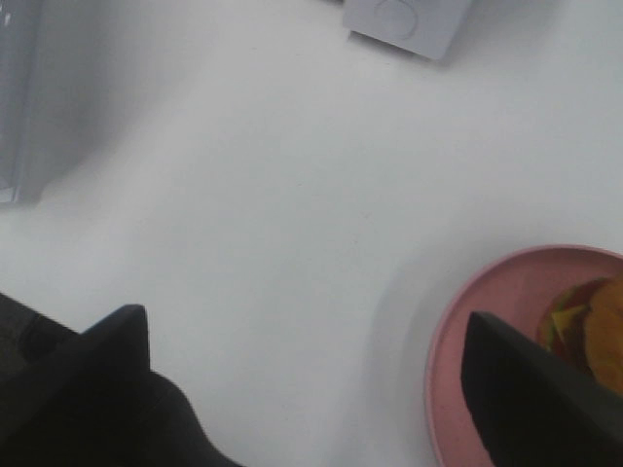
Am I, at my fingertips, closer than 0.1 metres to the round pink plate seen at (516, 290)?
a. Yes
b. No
b. No
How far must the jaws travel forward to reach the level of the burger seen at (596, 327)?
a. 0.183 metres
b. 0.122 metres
b. 0.122 metres
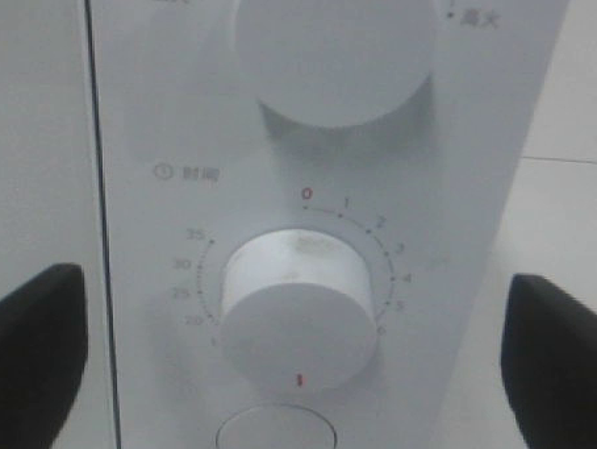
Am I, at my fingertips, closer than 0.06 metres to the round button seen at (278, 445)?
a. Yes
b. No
b. No
